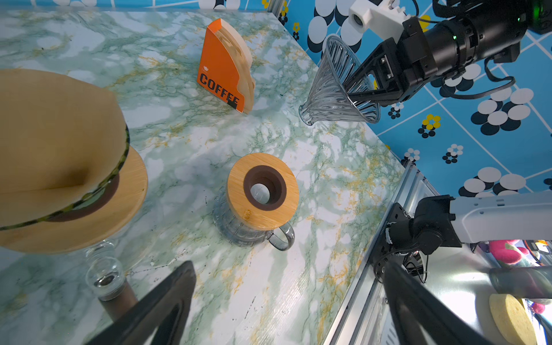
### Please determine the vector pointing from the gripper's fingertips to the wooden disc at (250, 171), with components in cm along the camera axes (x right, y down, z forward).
(-4.9, -3.6, 16.2)

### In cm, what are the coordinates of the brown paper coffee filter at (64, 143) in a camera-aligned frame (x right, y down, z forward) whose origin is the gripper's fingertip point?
(-17.3, -6.2, 5.5)

